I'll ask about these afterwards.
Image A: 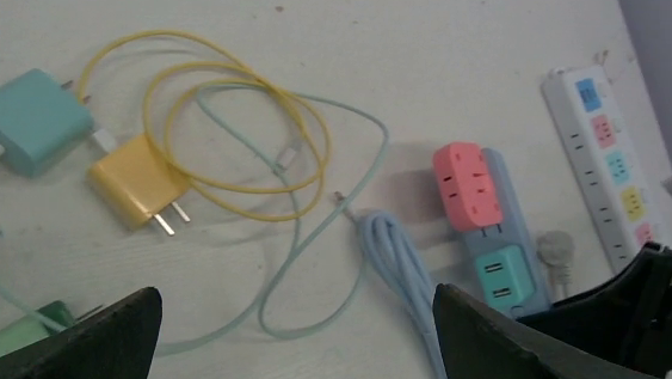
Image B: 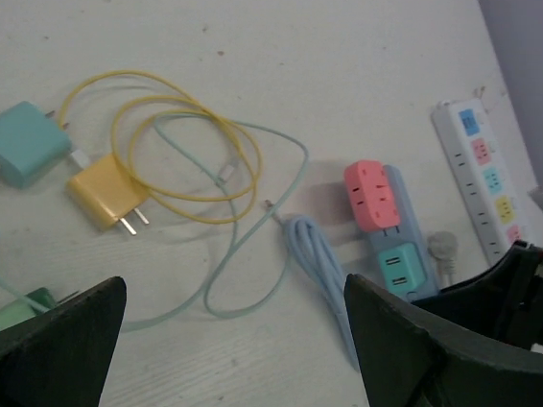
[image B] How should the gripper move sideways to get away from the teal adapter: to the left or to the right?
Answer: right
